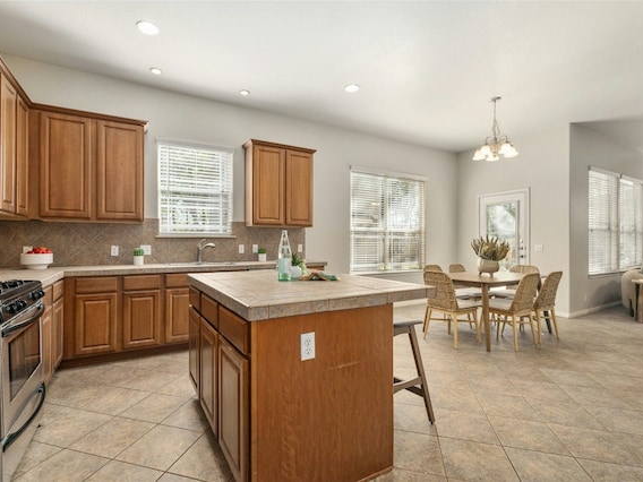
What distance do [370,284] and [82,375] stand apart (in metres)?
2.82

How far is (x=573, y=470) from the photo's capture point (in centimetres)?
194

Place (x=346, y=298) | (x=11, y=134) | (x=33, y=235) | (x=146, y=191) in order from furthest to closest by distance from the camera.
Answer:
1. (x=146, y=191)
2. (x=33, y=235)
3. (x=11, y=134)
4. (x=346, y=298)

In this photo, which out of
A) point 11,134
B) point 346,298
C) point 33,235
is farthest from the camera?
point 33,235

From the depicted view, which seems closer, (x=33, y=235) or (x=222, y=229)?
(x=33, y=235)

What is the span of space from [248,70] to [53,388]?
11.5 feet

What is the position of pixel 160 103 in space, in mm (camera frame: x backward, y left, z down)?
(-4146, 1972, -1677)

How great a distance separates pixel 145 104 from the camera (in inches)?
160

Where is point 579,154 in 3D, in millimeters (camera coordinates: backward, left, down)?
(-5791, -4131, -1394)

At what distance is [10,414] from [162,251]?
2.57m

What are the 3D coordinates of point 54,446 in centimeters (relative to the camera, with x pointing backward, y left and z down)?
(-201, 160, 123)

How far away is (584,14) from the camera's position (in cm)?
291

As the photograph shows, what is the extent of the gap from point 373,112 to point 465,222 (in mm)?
3366

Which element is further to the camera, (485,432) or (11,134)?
(11,134)

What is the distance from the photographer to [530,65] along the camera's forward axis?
12.2 feet

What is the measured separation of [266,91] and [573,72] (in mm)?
3442

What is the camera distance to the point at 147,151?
4.06m

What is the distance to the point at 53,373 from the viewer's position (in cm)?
289

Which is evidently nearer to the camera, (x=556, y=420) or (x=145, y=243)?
(x=556, y=420)

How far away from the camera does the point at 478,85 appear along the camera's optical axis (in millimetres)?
4181

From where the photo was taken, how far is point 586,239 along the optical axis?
6004mm

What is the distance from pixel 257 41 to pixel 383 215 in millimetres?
3766

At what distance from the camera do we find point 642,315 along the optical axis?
5.41 m
